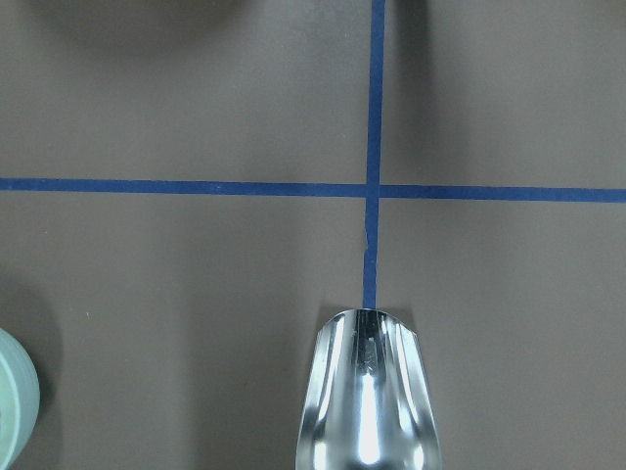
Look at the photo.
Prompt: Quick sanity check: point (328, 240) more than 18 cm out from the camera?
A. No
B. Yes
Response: B. Yes

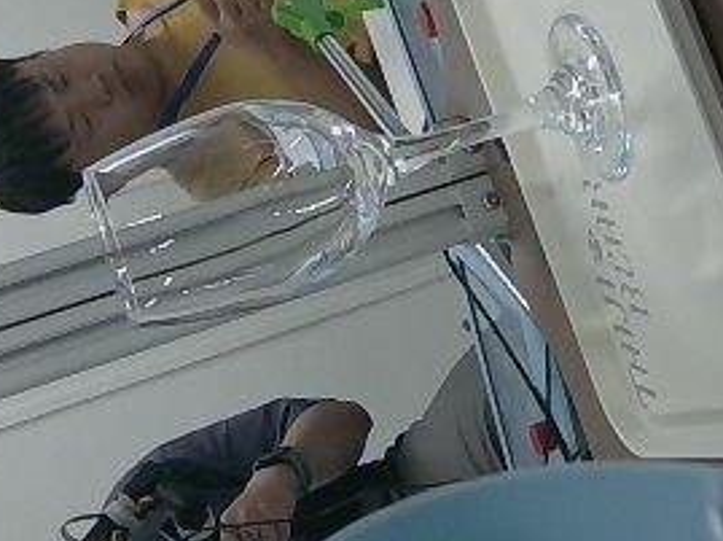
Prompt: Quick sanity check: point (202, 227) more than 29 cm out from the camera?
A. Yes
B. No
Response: A. Yes

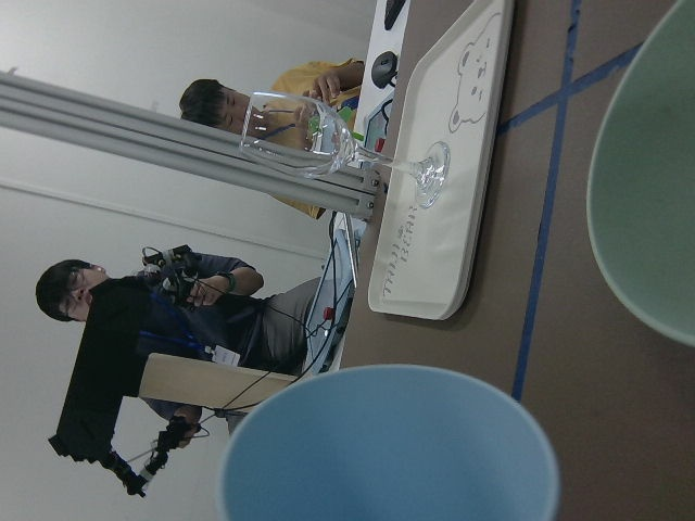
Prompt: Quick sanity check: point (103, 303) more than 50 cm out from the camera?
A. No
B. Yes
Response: B. Yes

